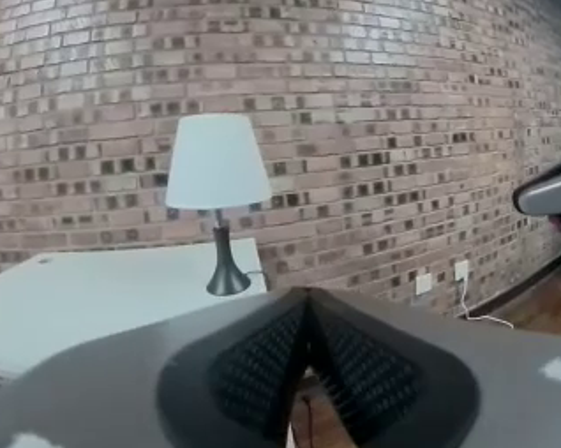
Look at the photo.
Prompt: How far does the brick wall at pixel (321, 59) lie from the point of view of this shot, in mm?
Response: About 865 mm.

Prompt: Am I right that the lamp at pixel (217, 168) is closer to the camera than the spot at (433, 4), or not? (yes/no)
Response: Yes.

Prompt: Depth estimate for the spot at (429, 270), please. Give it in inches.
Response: The depth is 46.0 in.

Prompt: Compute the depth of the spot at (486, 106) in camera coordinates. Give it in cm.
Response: Around 106.3 cm.

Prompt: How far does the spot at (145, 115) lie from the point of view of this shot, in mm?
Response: Close to 803 mm.

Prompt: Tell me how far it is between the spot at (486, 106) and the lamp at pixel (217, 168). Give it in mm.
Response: Somewhere around 1427 mm.

